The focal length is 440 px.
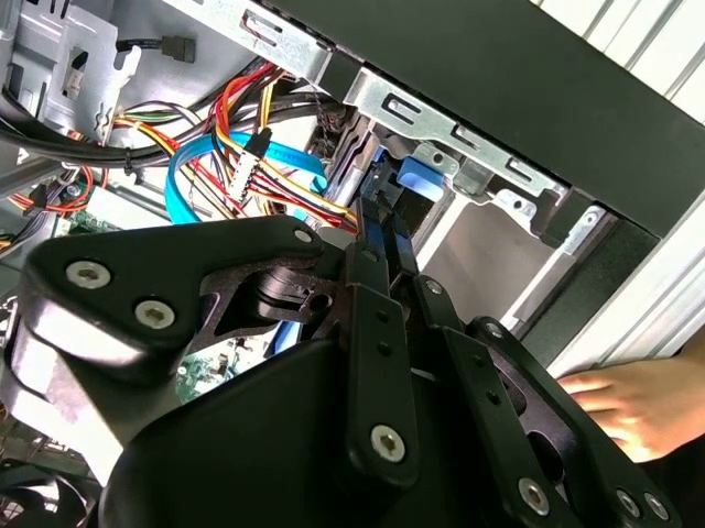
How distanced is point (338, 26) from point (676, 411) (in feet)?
1.431

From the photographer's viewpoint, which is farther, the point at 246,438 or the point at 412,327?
the point at 412,327

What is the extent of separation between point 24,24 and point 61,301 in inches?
10.96

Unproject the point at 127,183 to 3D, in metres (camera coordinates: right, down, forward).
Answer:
(-0.154, -0.054, 0.298)

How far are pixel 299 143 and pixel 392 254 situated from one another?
7.20 inches

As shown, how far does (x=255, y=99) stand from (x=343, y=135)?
0.200ft

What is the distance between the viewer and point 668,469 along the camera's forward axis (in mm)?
445

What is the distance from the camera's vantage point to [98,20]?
8.33 inches

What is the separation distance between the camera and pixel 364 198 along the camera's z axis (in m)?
0.159

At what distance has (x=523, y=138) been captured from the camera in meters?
0.135

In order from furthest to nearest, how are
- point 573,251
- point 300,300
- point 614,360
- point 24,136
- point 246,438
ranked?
point 614,360 > point 24,136 > point 573,251 > point 300,300 > point 246,438

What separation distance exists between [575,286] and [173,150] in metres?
0.200

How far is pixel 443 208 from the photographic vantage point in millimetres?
165

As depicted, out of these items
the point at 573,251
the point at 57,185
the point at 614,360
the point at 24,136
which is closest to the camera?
the point at 573,251

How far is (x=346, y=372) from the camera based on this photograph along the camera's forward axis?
7.7 centimetres

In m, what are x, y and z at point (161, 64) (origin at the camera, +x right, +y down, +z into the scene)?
(-0.119, -0.125, 0.272)

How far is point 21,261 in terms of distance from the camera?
0.322 meters

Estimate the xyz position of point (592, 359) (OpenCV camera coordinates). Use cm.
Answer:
(22.4, 9.0, 40.2)

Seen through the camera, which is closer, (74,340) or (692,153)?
(74,340)

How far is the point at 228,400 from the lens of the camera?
0.223 ft

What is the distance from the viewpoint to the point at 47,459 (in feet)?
1.146

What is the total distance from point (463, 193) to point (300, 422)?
11.6 cm

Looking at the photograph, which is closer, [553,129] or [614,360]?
[553,129]
